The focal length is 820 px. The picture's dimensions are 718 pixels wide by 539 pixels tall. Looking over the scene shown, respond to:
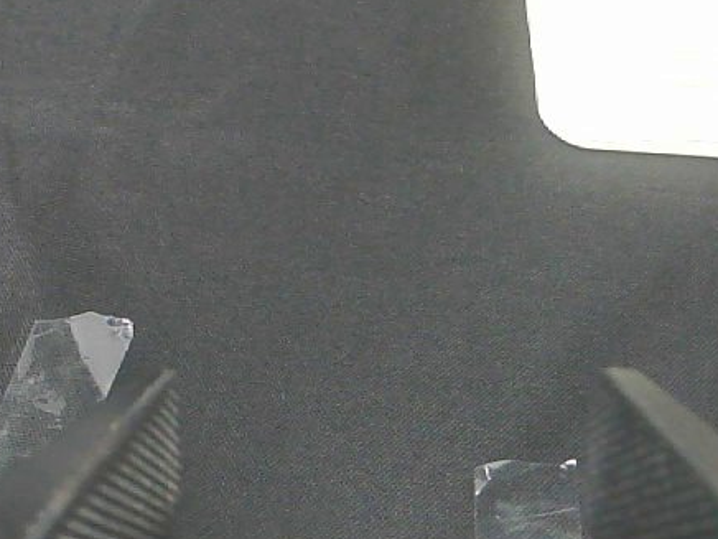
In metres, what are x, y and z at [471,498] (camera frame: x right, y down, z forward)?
(0.048, 0.098, 0.359)

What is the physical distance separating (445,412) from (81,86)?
299 mm

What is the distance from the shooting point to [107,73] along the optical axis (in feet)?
1.67

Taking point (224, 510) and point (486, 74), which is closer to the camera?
point (224, 510)

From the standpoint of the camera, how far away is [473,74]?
51.6 centimetres

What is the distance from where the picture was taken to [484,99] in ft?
1.65

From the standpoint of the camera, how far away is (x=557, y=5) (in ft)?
1.40

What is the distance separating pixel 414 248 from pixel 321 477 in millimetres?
132

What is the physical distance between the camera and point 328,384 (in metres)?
0.39

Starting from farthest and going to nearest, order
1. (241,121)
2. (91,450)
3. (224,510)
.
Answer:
1. (241,121)
2. (224,510)
3. (91,450)

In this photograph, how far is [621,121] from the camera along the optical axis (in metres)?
0.46

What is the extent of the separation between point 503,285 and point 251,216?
0.458 feet

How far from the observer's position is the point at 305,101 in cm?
50.0

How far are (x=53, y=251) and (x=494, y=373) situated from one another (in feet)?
0.76

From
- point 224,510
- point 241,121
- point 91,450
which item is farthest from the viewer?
point 241,121

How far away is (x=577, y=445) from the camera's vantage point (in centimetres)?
37.0

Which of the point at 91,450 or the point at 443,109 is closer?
the point at 91,450

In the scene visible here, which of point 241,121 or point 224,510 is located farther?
point 241,121

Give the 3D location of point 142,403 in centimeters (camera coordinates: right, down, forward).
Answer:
(-2.9, 1.8, 11.3)

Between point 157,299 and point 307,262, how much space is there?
0.251ft

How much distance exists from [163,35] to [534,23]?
24.0 centimetres

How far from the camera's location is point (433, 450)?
37.1 centimetres

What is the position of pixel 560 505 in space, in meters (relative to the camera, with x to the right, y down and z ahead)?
(0.086, 0.100, 0.358)
